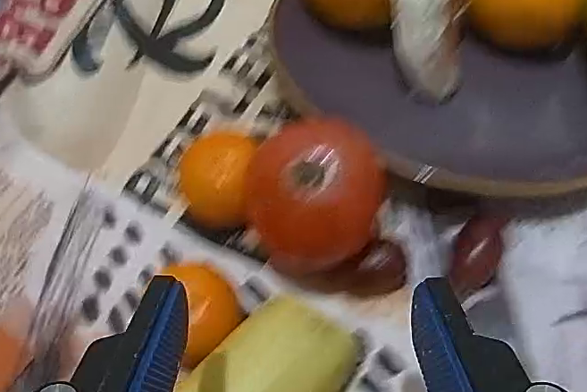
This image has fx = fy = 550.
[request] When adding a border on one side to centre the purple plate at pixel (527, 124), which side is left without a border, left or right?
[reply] Left
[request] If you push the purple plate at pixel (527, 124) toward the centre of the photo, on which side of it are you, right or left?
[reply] Right
